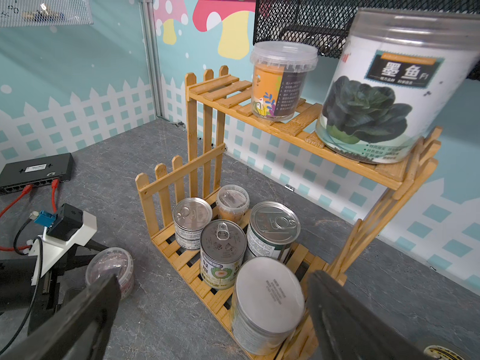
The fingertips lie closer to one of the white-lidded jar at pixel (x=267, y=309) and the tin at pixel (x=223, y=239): the white-lidded jar.
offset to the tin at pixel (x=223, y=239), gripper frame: Right 16 mm / down 148 mm / forward 189 mm.
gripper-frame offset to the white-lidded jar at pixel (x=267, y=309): Right 65 mm / down 155 mm / forward 87 mm.
